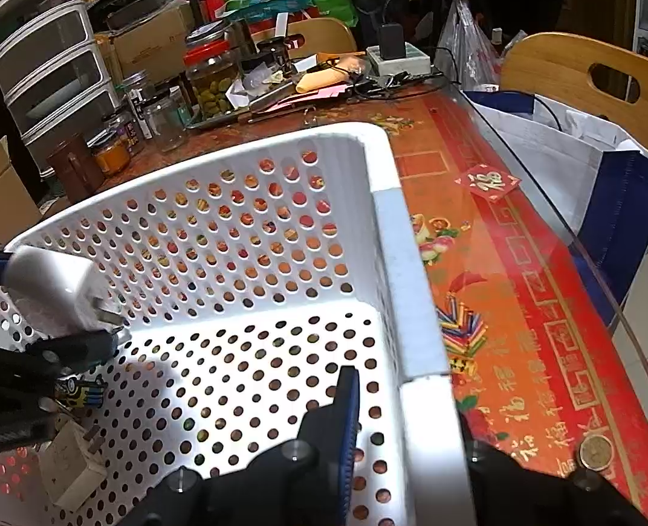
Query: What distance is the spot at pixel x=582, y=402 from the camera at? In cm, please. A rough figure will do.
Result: It's about 18 centimetres away.
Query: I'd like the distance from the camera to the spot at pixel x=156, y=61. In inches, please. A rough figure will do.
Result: 41 inches or so.
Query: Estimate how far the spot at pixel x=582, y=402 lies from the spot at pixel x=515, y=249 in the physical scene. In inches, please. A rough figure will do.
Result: It's about 6 inches.
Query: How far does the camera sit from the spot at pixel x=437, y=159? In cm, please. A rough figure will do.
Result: Somewhere near 42 centimetres.
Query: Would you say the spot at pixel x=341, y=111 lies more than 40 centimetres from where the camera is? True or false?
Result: true
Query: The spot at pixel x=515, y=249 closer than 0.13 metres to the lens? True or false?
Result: false
